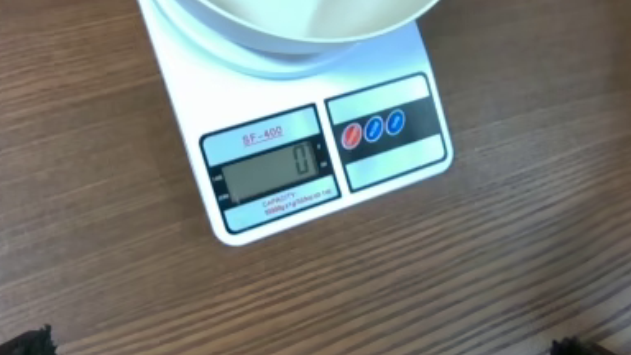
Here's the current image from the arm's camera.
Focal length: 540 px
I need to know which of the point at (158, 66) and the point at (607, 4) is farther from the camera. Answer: The point at (607, 4).
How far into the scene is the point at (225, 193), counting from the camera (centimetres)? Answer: 28.2 cm.
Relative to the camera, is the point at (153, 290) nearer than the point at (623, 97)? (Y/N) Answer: Y.
